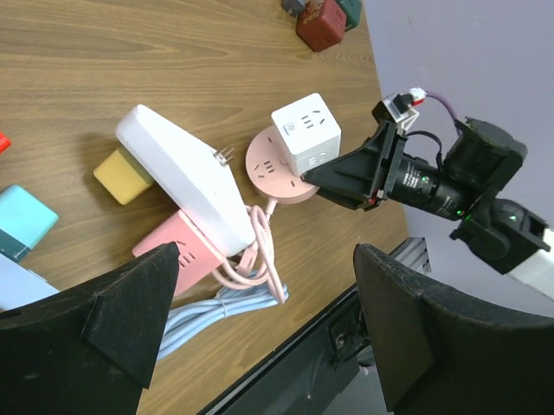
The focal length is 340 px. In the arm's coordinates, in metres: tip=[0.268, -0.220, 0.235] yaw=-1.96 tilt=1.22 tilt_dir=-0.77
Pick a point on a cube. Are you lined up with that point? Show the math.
Cube: pixel (305, 131)
Spot straight below the gripper: (96, 260)
Gap right in the picture ≈ 0.164 m
Gap up in the picture ≈ 0.138 m
Picture right, in the arm's axes = (cos(yaw), sin(yaw)) = (cos(-1.96), sin(-1.96)) = (-0.379, -0.925)
Picture up, in the arm's axes = (-sin(yaw), cos(yaw)) = (0.925, -0.379)
Move = gap right × picture right + gap up × picture up = 0.164 × (-0.379, -0.925) + 0.138 × (0.925, -0.379) = (0.065, -0.204) m
Goal = tip + move = (0.268, -0.220) + (0.065, -0.204) = (0.333, -0.424) m
Length of the move = √(0.065² + (-0.204)²) = 0.214 m
Lined up (within 0.02 m)? 0.214 ≥ 0.02, so no
